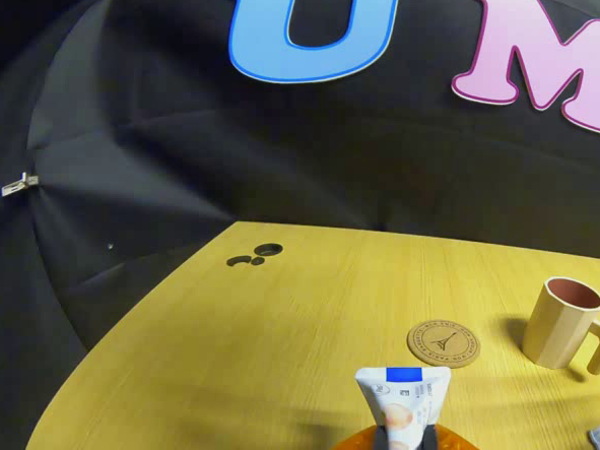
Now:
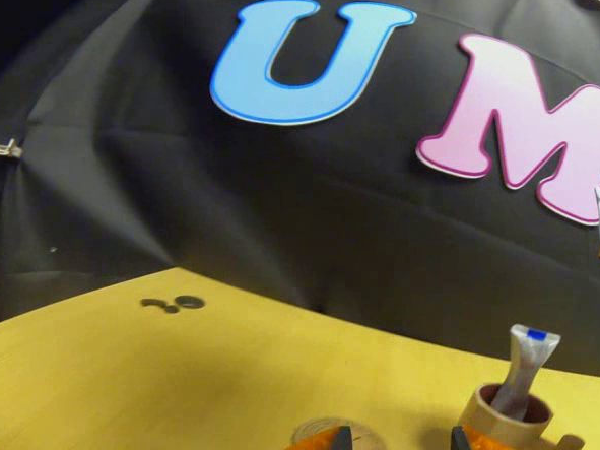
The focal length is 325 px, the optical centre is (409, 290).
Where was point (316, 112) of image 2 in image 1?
[350, 65]
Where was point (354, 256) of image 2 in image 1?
[409, 182]
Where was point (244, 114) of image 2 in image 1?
[276, 78]
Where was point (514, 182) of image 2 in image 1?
[540, 104]
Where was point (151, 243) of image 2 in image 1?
[208, 207]
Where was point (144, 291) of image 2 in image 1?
[219, 252]
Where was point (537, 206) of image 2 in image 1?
[564, 123]
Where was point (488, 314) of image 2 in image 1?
[533, 213]
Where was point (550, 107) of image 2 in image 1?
[563, 39]
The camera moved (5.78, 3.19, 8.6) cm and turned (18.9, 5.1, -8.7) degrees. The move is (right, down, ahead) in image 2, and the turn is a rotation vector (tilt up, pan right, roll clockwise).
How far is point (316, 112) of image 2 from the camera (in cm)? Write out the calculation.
Match in image 1: (350, 65)
Lens distortion: too large to triangulate
Depth ~ 42.0 cm
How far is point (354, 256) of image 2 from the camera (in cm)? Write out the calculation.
Match in image 1: (409, 182)
Lens distortion: too large to triangulate
Depth ~ 53.2 cm
